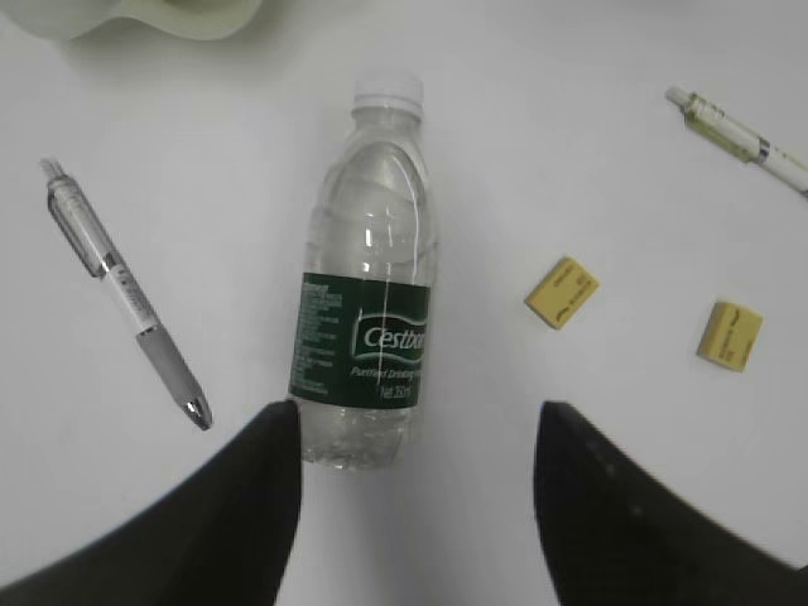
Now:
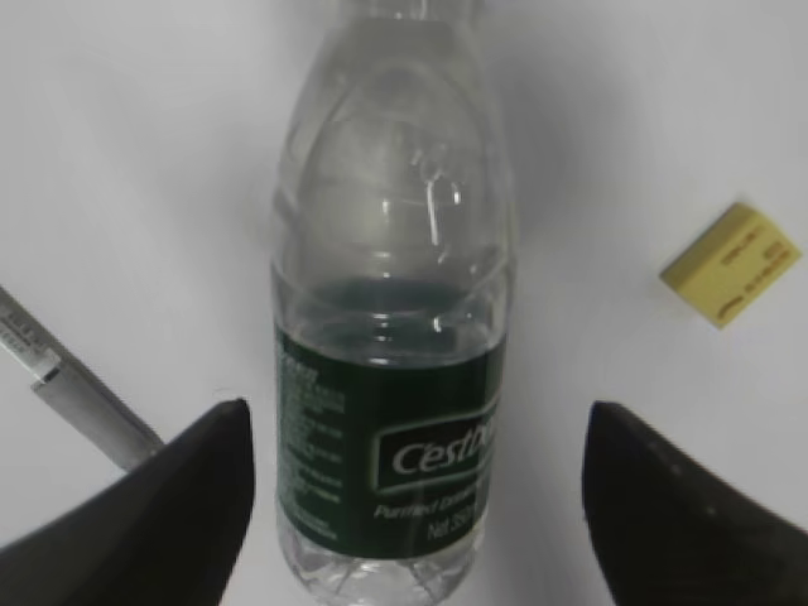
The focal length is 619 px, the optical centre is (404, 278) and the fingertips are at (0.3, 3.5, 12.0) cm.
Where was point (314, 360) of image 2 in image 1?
[327, 279]
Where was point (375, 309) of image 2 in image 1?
[364, 250]
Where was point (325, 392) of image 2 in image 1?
[331, 296]
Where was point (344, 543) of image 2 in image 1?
[332, 396]
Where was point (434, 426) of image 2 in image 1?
[388, 318]
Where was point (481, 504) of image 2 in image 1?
[413, 398]
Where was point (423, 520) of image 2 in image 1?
[378, 382]
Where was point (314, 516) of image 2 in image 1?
[315, 382]
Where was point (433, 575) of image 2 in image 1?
[383, 433]
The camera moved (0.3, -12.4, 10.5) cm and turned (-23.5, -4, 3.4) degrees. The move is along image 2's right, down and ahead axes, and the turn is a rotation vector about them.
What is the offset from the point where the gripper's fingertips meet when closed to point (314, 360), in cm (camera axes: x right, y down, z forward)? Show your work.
Match in image 1: (327, 279)
Lens distortion: small
Corrected for the turn = (327, 279) rotated by (23.5, 4, -3.4) degrees = (359, 15)
Parallax in y = 15 - 360 = -345 px
Pixels from centre = 15 - 278 = -263 px
Depth = (focal length · move down - pixels from centre · move ahead) / parallax = (619 · (-12.4) - (-263) · 10.5) / (-345) = (-7675.6 - (-2761.5)) / (-345) = -4914.1 / (-345) = 14.2 cm
Right of the camera = (x - centre x) · depth / focal length = (314 - 404) · 14.2 / 619 = -2.1 cm
Down from the camera = (y - centre y) · depth / focal length = (360 - 278) · 14.2 / 619 = 1.9 cm
Offset = (right, down, depth) - fingertips = (-2.1, 1.9, 14.2) - (0.3, 3.5, 12.0) = (-2.4, -1.6, 2.2) cm
Between the fingers? no
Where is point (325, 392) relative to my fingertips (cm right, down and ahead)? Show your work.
Match in image 1: (331, 296)
Lens distortion: small
Corrected for the turn = (331, 296) rotated by (23.5, 4, -3.4) degrees = (365, 34)
Parallax in y = 34 - 392 = -358 px
Pixels from centre = 34 - 278 = -244 px
Depth = (focal length · move down - pixels from centre · move ahead) / parallax = (619 · (-12.4) - (-244) · 10.5) / (-358) = (-7675.6 - (-2562)) / (-358) = -5113.6 / (-358) = 14.3 cm
Right of the camera = (x - centre x) · depth / focal length = (325 - 404) · 14.3 / 619 = -1.8 cm
Down from the camera = (y - centre y) · depth / focal length = (392 - 278) · 14.3 / 619 = 2.6 cm
Offset = (right, down, depth) - fingertips = (-1.8, 2.6, 14.3) - (0.3, 3.5, 12.0) = (-2.1, -0.9, 2.3) cm
Between the fingers? no
